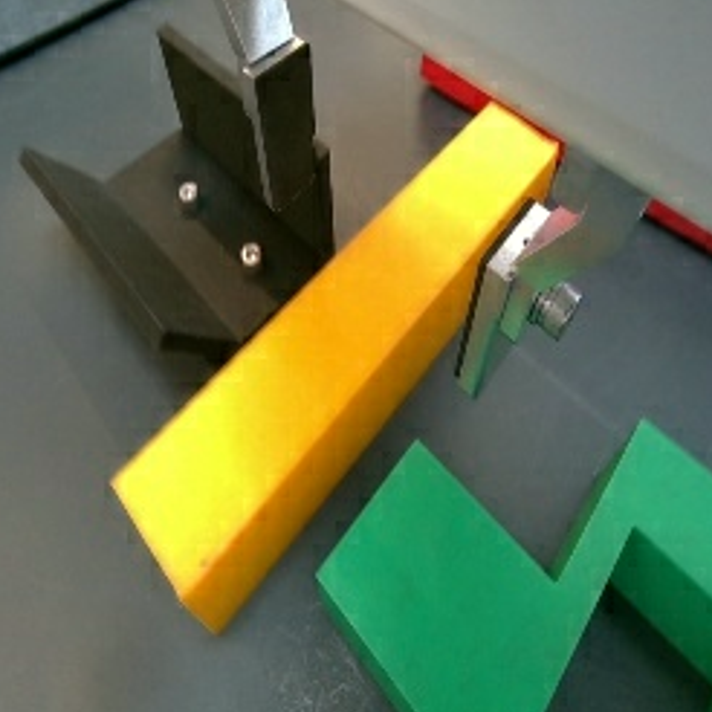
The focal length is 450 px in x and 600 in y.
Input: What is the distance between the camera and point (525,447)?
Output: 17.6 cm
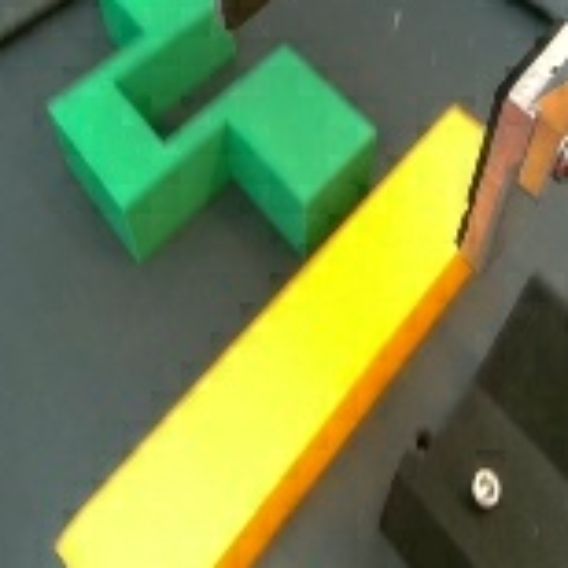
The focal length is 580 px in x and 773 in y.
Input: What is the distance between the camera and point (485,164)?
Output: 11.9 cm
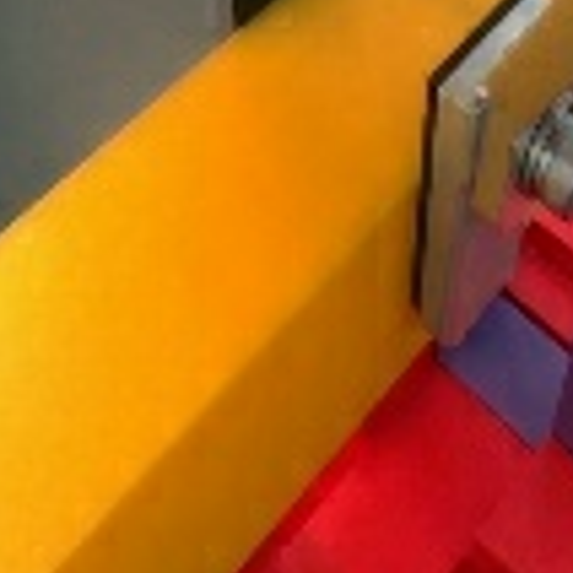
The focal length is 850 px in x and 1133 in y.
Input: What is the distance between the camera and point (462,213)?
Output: 11.5 cm
